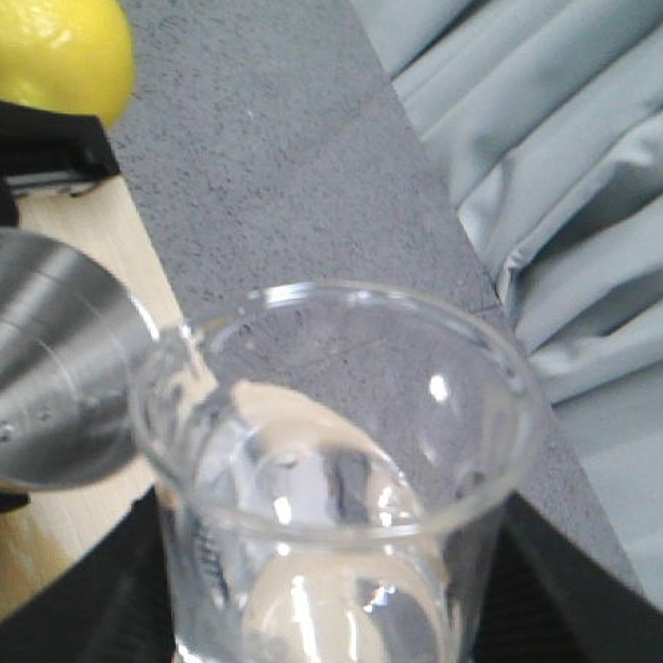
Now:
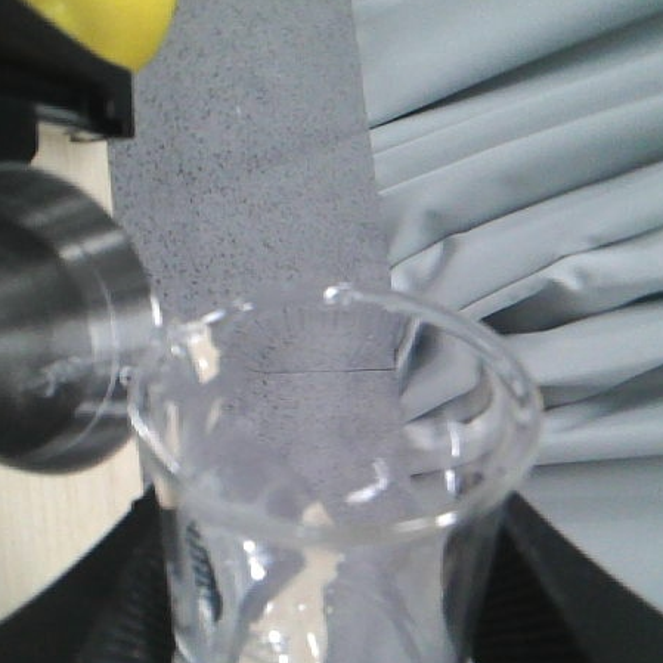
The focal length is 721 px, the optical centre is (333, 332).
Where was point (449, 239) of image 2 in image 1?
[505, 159]
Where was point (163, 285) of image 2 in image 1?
[226, 299]
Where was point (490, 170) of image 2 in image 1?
[522, 74]
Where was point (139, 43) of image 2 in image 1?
[110, 90]
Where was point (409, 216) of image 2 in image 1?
[458, 151]
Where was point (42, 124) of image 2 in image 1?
[32, 192]
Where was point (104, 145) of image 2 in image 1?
[123, 191]
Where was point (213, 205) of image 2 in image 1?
[252, 211]
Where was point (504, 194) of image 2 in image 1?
[544, 92]
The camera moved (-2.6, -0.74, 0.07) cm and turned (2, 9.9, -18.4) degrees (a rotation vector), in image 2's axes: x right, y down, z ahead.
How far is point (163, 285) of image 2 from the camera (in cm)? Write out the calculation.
Same point in image 1: (226, 299)
Lens distortion: small
Without the rotation = (226, 299) rotated by (-2, -9.9, 18.4) degrees = (109, 269)
Disparity in x = 109 − 163 = -54 px
Pixels from centre = 109 − 333 = -224 px
Depth = (focal length × move right − pixels from centre × move ahead) ÷ disparity = (721 × (-2.6) − (-224) × 0.07) ÷ (-54) = (-1874.6 − (-15.68)) ÷ (-54) = -1858.92 ÷ (-54) = 34.4 cm
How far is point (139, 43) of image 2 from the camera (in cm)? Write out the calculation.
Same point in image 1: (110, 90)
Lens distortion: small
Without the rotation = (110, 90) rotated by (-2, -9.9, 18.4) degrees = (62, 23)
Disparity in x = 62 − 139 = -77 px
Pixels from centre = 62 − 333 = -271 px
Depth = (focal length × move right − pixels from centre × move ahead) ÷ disparity = (721 × (-2.6) − (-271) × 0.07) ÷ (-77) = (-1874.6 − (-18.97)) ÷ (-77) = -1855.63 ÷ (-77) = 24.1 cm
